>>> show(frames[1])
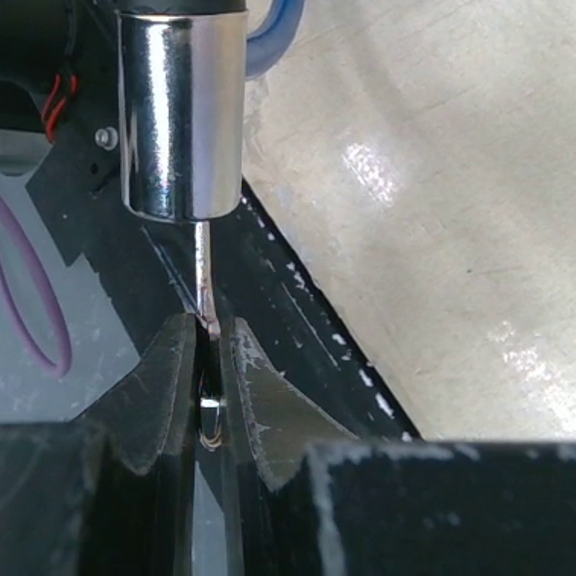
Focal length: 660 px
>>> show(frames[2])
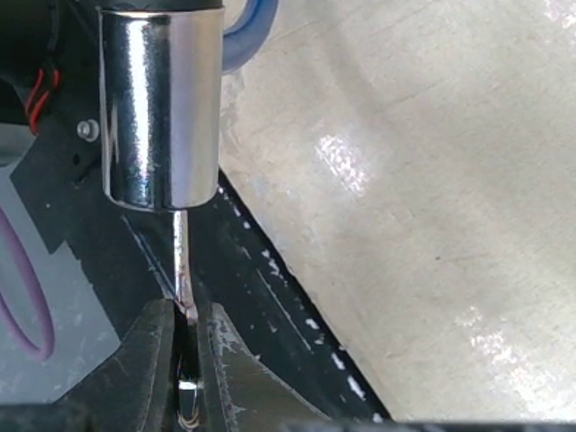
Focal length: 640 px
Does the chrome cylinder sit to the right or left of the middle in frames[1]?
left
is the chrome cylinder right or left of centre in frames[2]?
left
